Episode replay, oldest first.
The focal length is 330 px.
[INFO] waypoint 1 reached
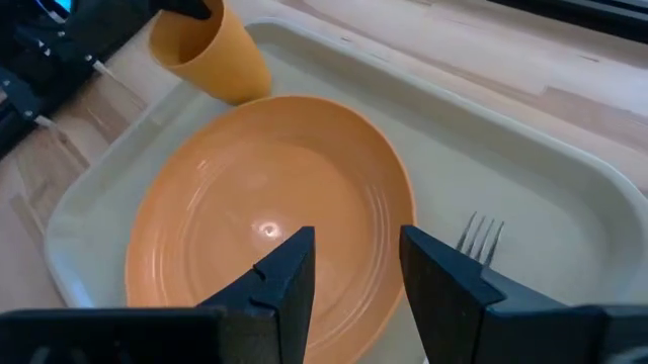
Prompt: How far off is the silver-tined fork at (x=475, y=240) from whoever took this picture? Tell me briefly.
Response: 0.246m or so.

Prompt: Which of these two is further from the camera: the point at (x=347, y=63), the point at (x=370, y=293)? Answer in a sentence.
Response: The more distant is the point at (x=347, y=63).

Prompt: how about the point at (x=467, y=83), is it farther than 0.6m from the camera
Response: Nope.

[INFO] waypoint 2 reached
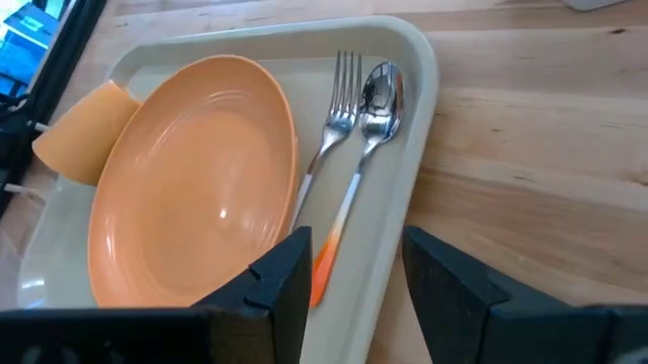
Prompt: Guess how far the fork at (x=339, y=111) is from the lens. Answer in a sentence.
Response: The depth is 0.259m.

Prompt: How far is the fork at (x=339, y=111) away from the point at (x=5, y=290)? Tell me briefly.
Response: Around 0.533m.

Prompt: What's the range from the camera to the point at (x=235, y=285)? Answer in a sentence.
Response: Its depth is about 0.065m.

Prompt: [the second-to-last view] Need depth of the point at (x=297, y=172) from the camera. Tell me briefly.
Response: About 0.307m from the camera.

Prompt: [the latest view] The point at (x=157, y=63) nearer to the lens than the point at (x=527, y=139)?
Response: Nope.

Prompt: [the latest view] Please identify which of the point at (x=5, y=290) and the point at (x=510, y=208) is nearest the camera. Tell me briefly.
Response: The point at (x=510, y=208), I think.

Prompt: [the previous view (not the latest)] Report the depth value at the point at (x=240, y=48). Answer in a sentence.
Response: I'd estimate 0.297m.

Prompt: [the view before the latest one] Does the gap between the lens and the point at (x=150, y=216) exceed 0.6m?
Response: Nope.

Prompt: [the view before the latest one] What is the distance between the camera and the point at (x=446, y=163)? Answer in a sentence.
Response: The camera is 0.278m from the point at (x=446, y=163).

